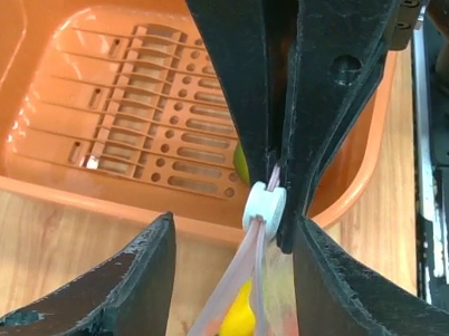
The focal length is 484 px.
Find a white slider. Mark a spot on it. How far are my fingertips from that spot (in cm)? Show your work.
Where the fingertips would meet: pixel (234, 226), depth ~ 14.9 cm
White slider: pixel (266, 204), depth ~ 15.0 cm
Ahead = object depth - fingertip depth = 15.0 - 14.9 = 0.1 cm
Right of the fingertips ~ 1.0 cm
Down from the fingertips ~ -0.7 cm
Straight-line distance = sqrt(ahead**2 + right**2 + down**2) = sqrt(0.1**2 + 1.0**2 + (-0.7)**2) = 1.2 cm
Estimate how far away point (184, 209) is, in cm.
46.9
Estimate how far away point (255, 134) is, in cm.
14.3
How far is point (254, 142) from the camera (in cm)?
14.6
